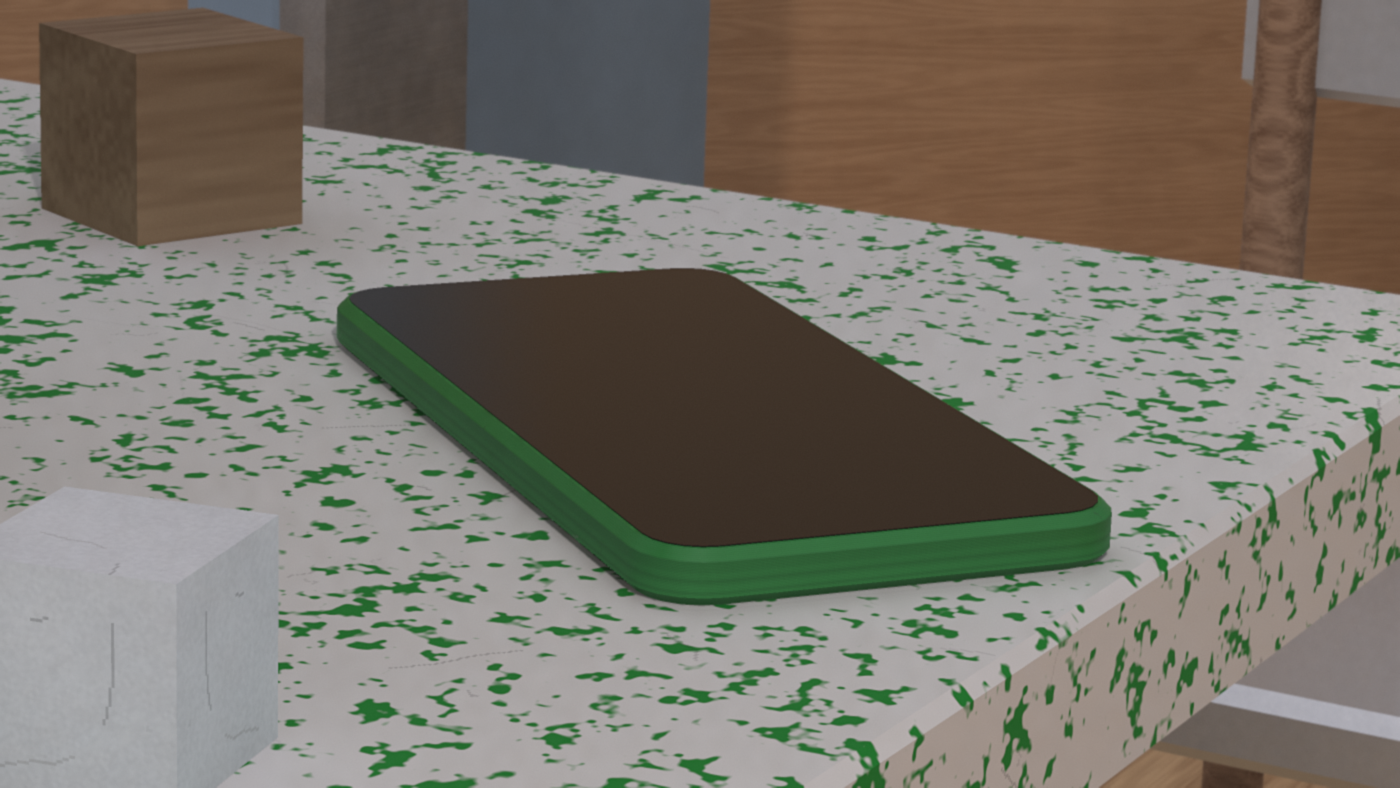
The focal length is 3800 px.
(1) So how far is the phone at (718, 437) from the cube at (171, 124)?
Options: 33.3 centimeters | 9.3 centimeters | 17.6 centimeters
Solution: 17.6 centimeters
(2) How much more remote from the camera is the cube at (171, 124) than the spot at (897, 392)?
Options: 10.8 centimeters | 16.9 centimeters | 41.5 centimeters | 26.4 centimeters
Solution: 10.8 centimeters
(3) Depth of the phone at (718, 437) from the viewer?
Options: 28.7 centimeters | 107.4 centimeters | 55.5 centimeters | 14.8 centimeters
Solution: 55.5 centimeters
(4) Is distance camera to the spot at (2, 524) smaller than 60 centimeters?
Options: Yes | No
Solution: Yes
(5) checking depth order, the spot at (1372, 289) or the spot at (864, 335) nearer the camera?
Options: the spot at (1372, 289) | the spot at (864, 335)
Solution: the spot at (864, 335)
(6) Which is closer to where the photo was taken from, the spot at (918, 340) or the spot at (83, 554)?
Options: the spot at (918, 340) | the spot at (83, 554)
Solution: the spot at (83, 554)
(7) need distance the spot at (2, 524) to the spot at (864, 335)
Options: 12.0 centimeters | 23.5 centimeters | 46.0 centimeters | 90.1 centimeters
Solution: 23.5 centimeters
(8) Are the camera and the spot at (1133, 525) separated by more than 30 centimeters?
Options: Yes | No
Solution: Yes
